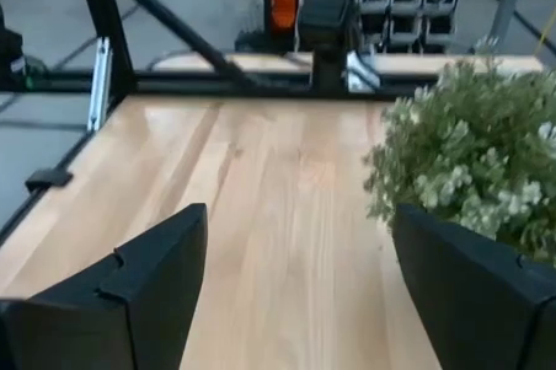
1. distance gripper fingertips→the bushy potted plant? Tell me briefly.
Estimated at 193 mm.
